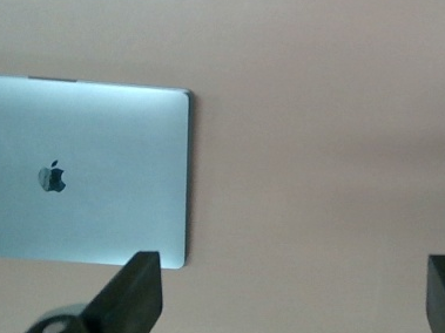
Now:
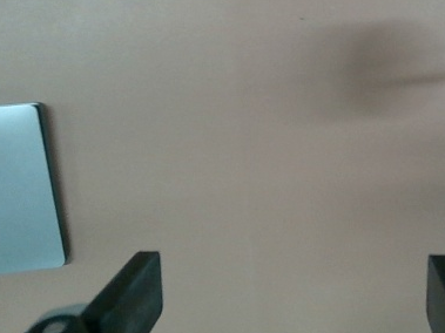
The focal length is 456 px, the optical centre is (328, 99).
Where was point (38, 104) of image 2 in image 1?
[189, 92]
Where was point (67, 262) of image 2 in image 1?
[186, 264]
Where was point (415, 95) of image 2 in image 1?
out of view
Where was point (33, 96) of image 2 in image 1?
[185, 82]
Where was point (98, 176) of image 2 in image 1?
[236, 179]
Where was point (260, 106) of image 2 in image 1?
[423, 133]
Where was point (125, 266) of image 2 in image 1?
on the gripper
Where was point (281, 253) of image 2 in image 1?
[412, 295]
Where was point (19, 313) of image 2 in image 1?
hidden
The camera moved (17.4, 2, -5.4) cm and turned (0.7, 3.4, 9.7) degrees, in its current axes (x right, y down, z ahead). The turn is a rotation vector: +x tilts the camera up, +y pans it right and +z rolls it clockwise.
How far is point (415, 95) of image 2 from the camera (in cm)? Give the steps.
Same point in image 1: out of view, so can't triangulate
Depth ≈ 60.9 cm
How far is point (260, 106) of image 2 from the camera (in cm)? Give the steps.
Same point in image 1: (423, 133)
Lens distortion: small
Corrected for the turn = (423, 133) rotated by (-0.7, -3.4, -9.7) degrees = (400, 124)
Shift in x = 400 − 260 = 140 px
Pixels from centre = 400 − 328 = 72 px
Depth = (focal length × move right − pixels from centre × move ahead) ÷ shift = (456 × 17.4 − 72 × (-5.4)) ÷ 140 = (7934.4 − (-388.8)) ÷ 140 = 8323.2 ÷ 140 = 59.5 cm
